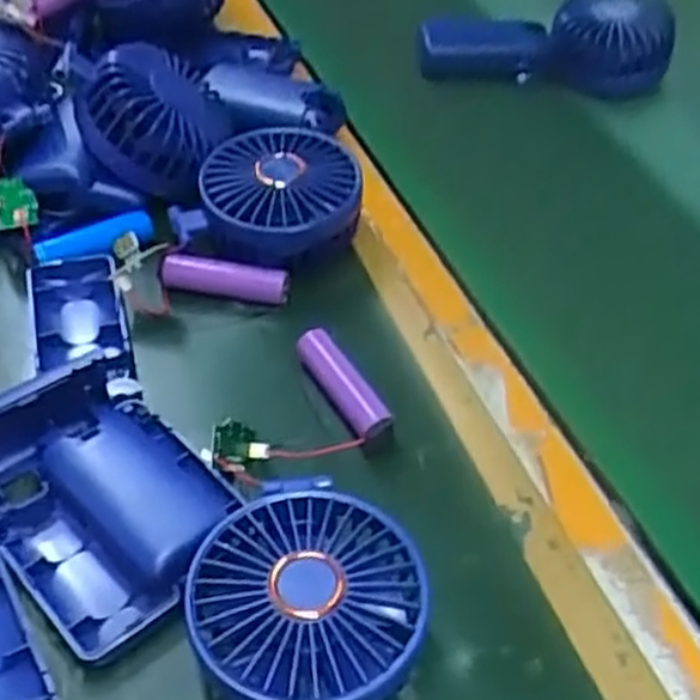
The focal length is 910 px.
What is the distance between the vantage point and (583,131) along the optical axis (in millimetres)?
702

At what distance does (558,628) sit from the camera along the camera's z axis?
1.183ft

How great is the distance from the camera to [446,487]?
0.410 metres

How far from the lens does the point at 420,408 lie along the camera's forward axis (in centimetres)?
43.8

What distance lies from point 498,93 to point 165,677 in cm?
51.0

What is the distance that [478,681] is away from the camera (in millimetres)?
343

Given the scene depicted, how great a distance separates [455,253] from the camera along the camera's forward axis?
0.777m

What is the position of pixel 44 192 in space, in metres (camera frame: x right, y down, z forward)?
(-0.168, -0.087, 0.506)

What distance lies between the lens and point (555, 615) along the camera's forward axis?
1.201ft

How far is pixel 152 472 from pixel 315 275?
0.541 feet

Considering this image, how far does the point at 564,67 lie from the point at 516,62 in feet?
0.114

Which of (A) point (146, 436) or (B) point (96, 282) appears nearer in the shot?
(A) point (146, 436)

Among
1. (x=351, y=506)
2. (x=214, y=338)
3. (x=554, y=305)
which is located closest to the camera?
(x=351, y=506)

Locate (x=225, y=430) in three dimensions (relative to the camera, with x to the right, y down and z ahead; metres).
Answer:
(-0.054, 0.035, 0.397)

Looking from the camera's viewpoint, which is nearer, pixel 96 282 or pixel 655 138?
pixel 96 282

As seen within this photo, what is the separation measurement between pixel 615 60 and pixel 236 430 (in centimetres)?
42.8

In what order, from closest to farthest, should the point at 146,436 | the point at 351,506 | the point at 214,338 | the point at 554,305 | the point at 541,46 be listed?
the point at 351,506, the point at 146,436, the point at 214,338, the point at 541,46, the point at 554,305

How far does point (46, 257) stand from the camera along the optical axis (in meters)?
0.490

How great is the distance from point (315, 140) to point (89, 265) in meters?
0.144

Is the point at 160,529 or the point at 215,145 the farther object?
the point at 215,145

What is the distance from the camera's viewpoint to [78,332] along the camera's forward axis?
47.9 centimetres

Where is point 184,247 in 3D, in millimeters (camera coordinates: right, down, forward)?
(-88, -54, 487)

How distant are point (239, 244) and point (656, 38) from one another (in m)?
0.376
